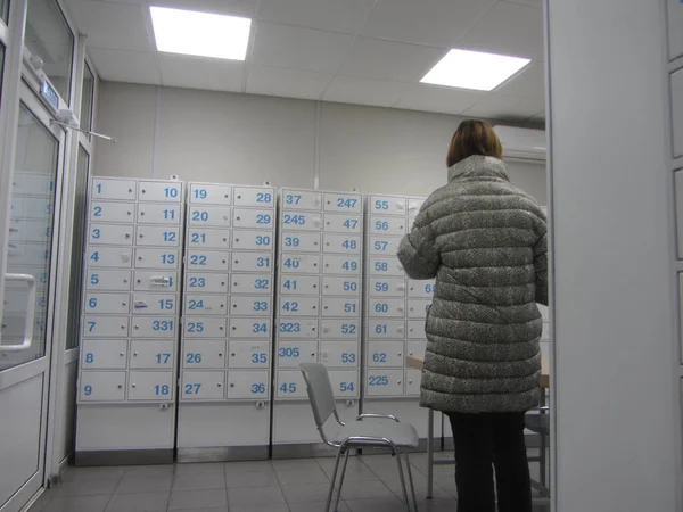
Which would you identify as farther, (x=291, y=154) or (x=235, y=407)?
(x=291, y=154)

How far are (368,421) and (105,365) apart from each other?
6.29 feet

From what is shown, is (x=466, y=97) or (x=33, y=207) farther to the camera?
(x=466, y=97)

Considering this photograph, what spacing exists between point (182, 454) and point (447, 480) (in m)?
1.89

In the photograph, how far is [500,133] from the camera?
4.57 metres

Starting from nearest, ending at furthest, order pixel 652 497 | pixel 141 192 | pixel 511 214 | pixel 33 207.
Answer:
pixel 652 497 < pixel 511 214 < pixel 33 207 < pixel 141 192

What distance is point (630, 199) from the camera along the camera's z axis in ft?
2.64

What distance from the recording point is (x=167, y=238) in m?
3.54

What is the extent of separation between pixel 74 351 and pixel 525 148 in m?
4.20

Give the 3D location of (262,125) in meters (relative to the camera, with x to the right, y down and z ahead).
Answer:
(-0.69, -1.14, 4.24)

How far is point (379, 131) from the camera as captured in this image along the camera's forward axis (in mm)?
4508

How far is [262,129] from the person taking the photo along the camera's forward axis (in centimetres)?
423

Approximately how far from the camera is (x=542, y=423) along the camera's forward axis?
261 cm

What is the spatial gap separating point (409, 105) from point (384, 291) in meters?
1.79

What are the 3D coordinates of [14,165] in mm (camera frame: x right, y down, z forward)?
(-1559, -431, 2307)

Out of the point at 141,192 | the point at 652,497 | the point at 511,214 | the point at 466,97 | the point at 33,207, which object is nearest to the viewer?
the point at 652,497

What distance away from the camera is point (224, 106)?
13.7 ft

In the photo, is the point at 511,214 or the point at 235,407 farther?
the point at 235,407

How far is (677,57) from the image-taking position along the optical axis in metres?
0.73

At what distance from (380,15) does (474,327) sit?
2339 mm

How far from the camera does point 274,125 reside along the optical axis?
4.27 m

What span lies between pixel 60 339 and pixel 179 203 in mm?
1200

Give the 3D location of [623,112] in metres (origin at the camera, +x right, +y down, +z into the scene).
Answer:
(0.48, -0.25, 0.83)
